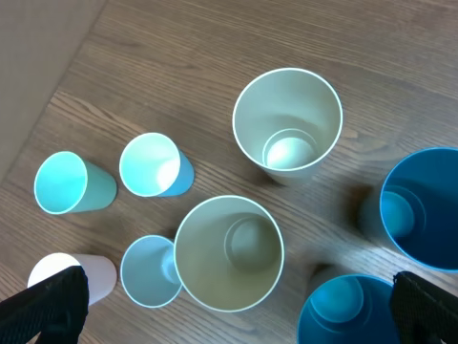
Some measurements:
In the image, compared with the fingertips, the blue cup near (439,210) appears higher.
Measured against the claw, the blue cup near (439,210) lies right.
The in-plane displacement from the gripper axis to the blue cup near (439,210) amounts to 194 mm to the right and 95 mm down.
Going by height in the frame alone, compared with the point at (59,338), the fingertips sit higher.
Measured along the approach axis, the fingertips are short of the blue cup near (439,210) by 186 mm.
